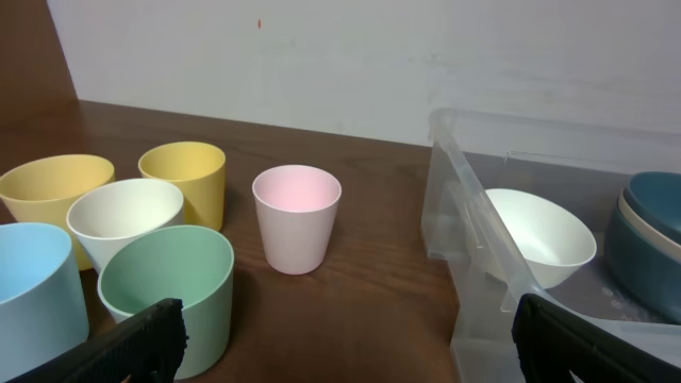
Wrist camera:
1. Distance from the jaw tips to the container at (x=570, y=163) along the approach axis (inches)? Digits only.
11.1
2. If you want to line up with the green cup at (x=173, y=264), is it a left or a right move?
left
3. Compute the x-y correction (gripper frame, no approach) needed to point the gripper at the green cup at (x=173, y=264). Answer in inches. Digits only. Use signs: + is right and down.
(-4.9, 3.4)
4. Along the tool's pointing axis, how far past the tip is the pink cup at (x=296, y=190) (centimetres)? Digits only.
23.7
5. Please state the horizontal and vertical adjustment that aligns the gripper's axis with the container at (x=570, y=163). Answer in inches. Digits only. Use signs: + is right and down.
(9.9, 2.6)
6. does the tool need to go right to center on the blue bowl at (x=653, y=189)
yes
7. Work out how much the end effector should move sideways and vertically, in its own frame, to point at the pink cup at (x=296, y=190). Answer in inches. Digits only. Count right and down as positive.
(-1.8, 3.0)
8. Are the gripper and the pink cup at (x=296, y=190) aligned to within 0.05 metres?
no
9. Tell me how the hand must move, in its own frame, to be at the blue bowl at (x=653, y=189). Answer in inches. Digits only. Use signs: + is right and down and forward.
(12.0, 2.9, 9.1)
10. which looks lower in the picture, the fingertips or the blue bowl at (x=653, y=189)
the fingertips
